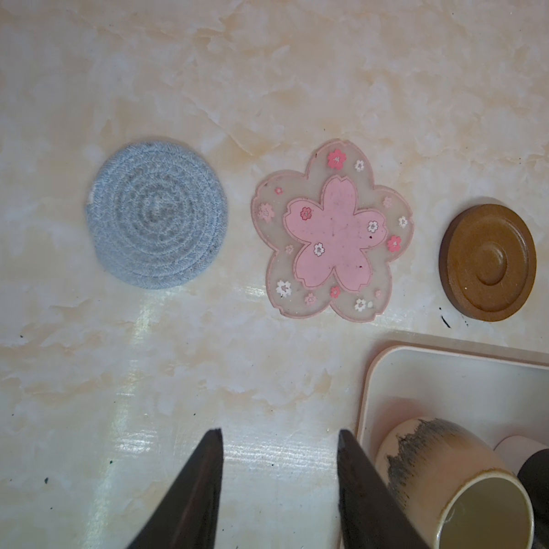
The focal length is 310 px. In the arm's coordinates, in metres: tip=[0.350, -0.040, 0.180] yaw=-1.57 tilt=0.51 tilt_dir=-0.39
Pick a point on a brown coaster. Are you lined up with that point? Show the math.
Brown coaster: pixel (488, 248)
Going straight down, the gripper lands at: (235, 335)
Gap right in the picture ~ 0.251 m
Gap up in the picture ~ 0.071 m
Picture right, in the arm's axes = (cos(yaw), sin(yaw)) = (cos(-1.57), sin(-1.57)) = (0.001, -1.000)
Picture up, in the arm's axes = (-sin(yaw), cos(yaw)) = (1.000, 0.001)
Move = gap right * picture right + gap up * picture up = 0.251 * (0.001, -1.000) + 0.071 * (1.000, 0.001) = (0.071, -0.251) m
New position = tip + move = (0.350, -0.040) + (0.071, -0.251) = (0.421, -0.291) m
Length of the move = sqrt(0.071**2 + (-0.251)**2) = 0.261 m
Lined up (within 0.02 m)? 0.261 >= 0.02, so no
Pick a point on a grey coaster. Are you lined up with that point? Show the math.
Grey coaster: pixel (155, 201)
Going straight down, the gripper lands at: (235, 335)
Gap right in the picture ~ -0.062 m
Gap up in the picture ~ 0.101 m
Picture right, in the arm's axes = (cos(yaw), sin(yaw)) = (cos(-1.57), sin(-1.57)) = (0.001, -1.000)
Picture up, in the arm's axes = (-sin(yaw), cos(yaw)) = (1.000, 0.001)
Move = gap right * picture right + gap up * picture up = -0.062 * (0.001, -1.000) + 0.101 * (1.000, 0.001) = (0.101, 0.062) m
New position = tip + move = (0.350, -0.040) + (0.101, 0.062) = (0.451, 0.022) m
Length of the move = sqrt(0.101**2 + 0.062**2) = 0.119 m
Lined up (within 0.02 m)? 0.119 >= 0.02, so no
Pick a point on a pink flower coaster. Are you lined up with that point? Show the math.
Pink flower coaster: pixel (336, 223)
Going straight down, the gripper lands at: (235, 335)
Gap right in the picture ~ 0.090 m
Gap up in the picture ~ 0.090 m
Picture right, in the arm's axes = (cos(yaw), sin(yaw)) = (cos(-1.57), sin(-1.57)) = (0.001, -1.000)
Picture up, in the arm's axes = (-sin(yaw), cos(yaw)) = (1.000, 0.001)
Move = gap right * picture right + gap up * picture up = 0.090 * (0.001, -1.000) + 0.090 * (1.000, 0.001) = (0.090, -0.090) m
New position = tip + move = (0.350, -0.040) + (0.090, -0.090) = (0.440, -0.130) m
Length of the move = sqrt(0.090**2 + (-0.090)**2) = 0.127 m
Lined up (within 0.02 m)? 0.127 >= 0.02, so no
